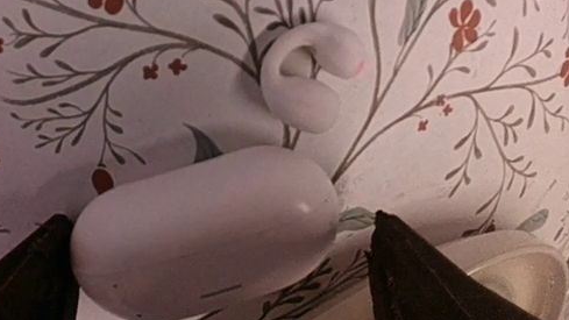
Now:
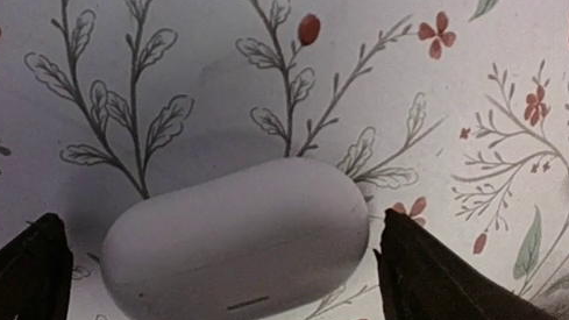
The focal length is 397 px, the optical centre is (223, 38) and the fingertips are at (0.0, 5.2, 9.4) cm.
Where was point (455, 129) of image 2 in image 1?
out of view
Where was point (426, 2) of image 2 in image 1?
out of view
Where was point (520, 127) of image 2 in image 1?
[88, 20]
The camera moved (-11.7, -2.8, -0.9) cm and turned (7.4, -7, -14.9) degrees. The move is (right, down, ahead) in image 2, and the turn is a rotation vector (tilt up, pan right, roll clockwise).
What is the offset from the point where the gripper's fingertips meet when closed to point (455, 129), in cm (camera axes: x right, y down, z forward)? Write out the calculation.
Same point in image 1: out of view, so can't triangulate
Depth ≈ 10.2 cm
Right of the camera ≈ 6.9 cm
Down from the camera ≈ 2.7 cm
From the fingertips = (right, down, depth) − fingertips = (6.9, 2.7, 10.2) − (0.0, 5.2, 9.4) = (6.9, -2.5, 0.8) cm
Between the fingers? no
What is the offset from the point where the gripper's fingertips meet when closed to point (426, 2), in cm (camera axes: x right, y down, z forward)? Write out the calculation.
Same point in image 1: out of view, so can't triangulate
Depth ≈ 10.1 cm
Right of the camera ≈ 5.7 cm
Down from the camera ≈ -1.0 cm
From the fingertips = (right, down, depth) − fingertips = (5.7, -1.0, 10.1) − (0.0, 5.2, 9.4) = (5.7, -6.2, 0.7) cm
Between the fingers? no
